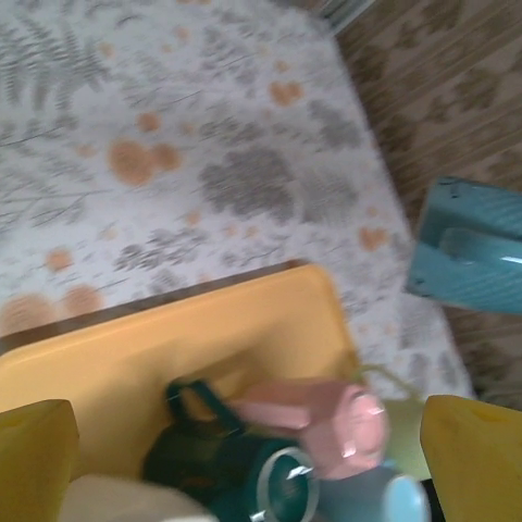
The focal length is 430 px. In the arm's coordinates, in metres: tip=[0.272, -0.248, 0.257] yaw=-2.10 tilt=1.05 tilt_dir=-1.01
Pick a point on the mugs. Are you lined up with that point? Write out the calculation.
Mugs: pixel (313, 419)
Going straight down, the gripper lands at: (8, 441)
Offset right in the image: about 0.185 m
Offset up in the image: about 0.016 m
Image right, in the arm's axes = (cos(yaw), sin(yaw)) = (cos(-2.10), sin(-2.10)) = (-0.505, -0.863)
Image up, in the arm's axes = (-sin(yaw), cos(yaw)) = (0.863, -0.505)
Move = offset right * image right + offset up * image up = 0.185 * (-0.505, -0.863) + 0.016 * (0.863, -0.505) = (-0.080, -0.168) m
New position = tip + move = (0.272, -0.248) + (-0.080, -0.168) = (0.192, -0.416) m
Length of the move = sqrt((-0.080)^2 + (-0.168)^2) = 0.186 m
Lined up (within 0.02 m)? 0.186 >= 0.02, so no
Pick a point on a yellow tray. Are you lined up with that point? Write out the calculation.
Yellow tray: pixel (161, 348)
Going straight down, the gripper lands at: (8, 441)
Offset right in the image: about 0.101 m
Offset up in the image: about 0.073 m
Image right, in the arm's axes = (cos(yaw), sin(yaw)) = (cos(-2.10), sin(-2.10)) = (-0.505, -0.863)
Image up, in the arm's axes = (-sin(yaw), cos(yaw)) = (0.863, -0.505)
Move = offset right * image right + offset up * image up = 0.101 * (-0.505, -0.863) + 0.073 * (0.863, -0.505) = (0.012, -0.124) m
New position = tip + move = (0.272, -0.248) + (0.012, -0.124) = (0.284, -0.372) m
Length of the move = sqrt(0.012^2 + (-0.124)^2) = 0.125 m
Lined up (within 0.02 m)? 0.125 >= 0.02, so no
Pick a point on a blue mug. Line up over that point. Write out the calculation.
Blue mug: pixel (498, 250)
Going straight down, the gripper lands at: (8, 441)
Offset right in the image: about 0.159 m
Offset up in the image: about 0.085 m
Image right, in the arm's axes = (cos(yaw), sin(yaw)) = (cos(-2.10), sin(-2.10)) = (-0.505, -0.863)
Image up, in the arm's axes = (-sin(yaw), cos(yaw)) = (0.863, -0.505)
Move = offset right * image right + offset up * image up = 0.159 * (-0.505, -0.863) + 0.085 * (0.863, -0.505) = (-0.007, -0.180) m
New position = tip + move = (0.272, -0.248) + (-0.007, -0.180) = (0.265, -0.428) m
Length of the move = sqrt((-0.007)^2 + (-0.180)^2) = 0.180 m
Lined up before the move (within 0.02 m)? 0.180 >= 0.02, so no
